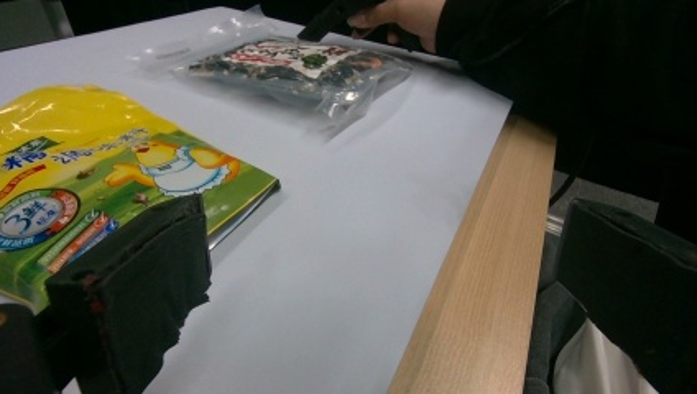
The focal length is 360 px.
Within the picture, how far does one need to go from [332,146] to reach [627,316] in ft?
0.788

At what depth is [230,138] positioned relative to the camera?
288mm

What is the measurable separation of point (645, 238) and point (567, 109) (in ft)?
1.127

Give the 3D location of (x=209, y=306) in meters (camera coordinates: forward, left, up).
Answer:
(0.172, 0.067, -0.053)

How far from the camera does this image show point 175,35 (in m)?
0.468

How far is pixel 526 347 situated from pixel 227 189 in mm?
192

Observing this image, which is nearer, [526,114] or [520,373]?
[520,373]

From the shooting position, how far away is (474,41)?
14.95 inches

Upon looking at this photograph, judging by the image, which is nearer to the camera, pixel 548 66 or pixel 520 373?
pixel 520 373

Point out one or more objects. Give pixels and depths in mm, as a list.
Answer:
- yellow pouch [99, 186]: 197 mm

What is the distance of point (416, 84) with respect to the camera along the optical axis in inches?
16.05

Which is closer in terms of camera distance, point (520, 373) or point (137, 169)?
point (520, 373)

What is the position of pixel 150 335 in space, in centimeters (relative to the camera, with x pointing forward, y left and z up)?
(6.7, 3.7, -2.6)

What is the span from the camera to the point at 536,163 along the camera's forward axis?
13.50 inches

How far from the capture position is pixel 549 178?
1.072 feet

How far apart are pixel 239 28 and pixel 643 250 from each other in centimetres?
55.2

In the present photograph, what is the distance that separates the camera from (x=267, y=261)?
0.196 meters

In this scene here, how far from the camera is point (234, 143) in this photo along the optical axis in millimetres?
283
